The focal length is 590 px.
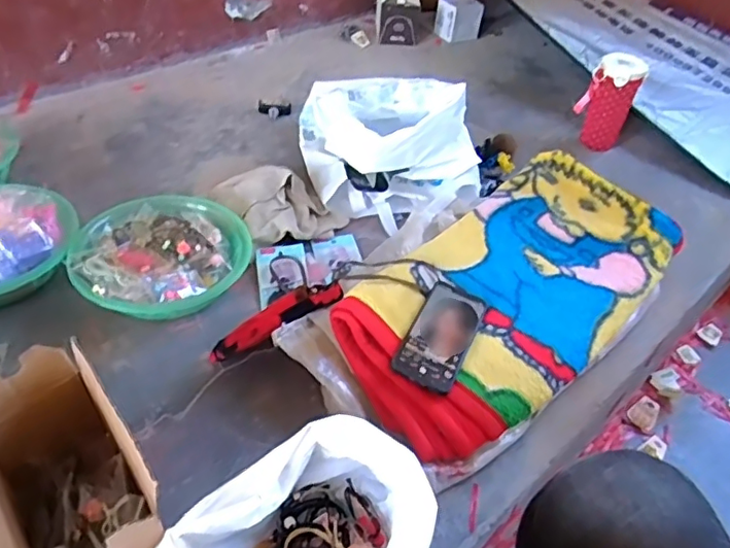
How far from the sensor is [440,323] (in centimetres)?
76.5

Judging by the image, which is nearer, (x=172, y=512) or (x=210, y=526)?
(x=210, y=526)

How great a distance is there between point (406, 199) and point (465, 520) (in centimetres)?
59.5

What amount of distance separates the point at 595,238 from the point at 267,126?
2.390 feet

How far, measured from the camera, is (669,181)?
127.0 cm

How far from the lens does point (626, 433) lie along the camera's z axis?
3.280 feet

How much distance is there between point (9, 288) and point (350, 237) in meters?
0.50

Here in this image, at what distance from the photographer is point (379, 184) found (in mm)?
1033

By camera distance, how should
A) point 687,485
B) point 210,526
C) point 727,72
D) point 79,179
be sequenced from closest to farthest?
1. point 687,485
2. point 210,526
3. point 79,179
4. point 727,72

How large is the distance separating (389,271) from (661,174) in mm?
801

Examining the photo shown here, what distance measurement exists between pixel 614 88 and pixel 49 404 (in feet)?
3.78

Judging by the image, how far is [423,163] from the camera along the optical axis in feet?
3.42

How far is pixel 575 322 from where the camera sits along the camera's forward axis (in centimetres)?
81.0

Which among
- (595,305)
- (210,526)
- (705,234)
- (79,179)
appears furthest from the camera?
(705,234)

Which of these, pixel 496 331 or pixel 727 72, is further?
pixel 727 72

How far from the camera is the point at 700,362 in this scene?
1.14m

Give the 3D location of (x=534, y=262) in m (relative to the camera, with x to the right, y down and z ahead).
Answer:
(0.260, -0.018, 0.896)

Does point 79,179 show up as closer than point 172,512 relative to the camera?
No

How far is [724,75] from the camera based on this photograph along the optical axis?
151.7 centimetres

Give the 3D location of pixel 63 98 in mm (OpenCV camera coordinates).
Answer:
(-640, -374, 1295)

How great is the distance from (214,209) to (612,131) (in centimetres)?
89.2

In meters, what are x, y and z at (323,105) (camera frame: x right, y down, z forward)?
(-0.073, -0.304, 1.075)

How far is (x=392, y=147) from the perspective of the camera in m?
1.02
